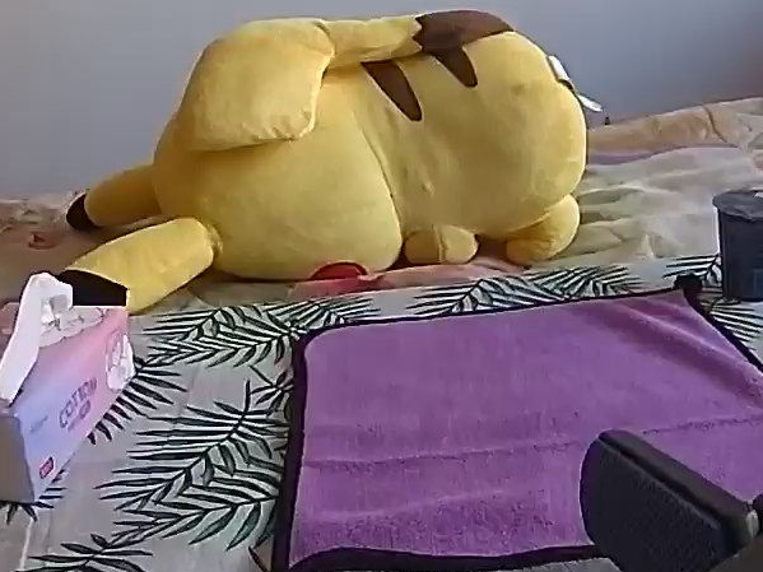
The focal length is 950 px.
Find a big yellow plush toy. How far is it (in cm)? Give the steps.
Position in the image: (312, 145)
Edges: (306, 19), (335, 263)
Size in the image = √((335 - 306)² + (263 - 19)²) = 246 px
True size ≈ 21.0 cm
Depth = focal length · true size / size in the image = 950 · 21.0 / 246 = 81.1 cm
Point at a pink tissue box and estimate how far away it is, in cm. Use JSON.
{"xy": [22, 438], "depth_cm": 45.4}
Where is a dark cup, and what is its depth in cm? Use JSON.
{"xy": [758, 219], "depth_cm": 58.4}
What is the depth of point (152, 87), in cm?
179.4
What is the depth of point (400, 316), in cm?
66.0
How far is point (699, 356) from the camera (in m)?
0.53
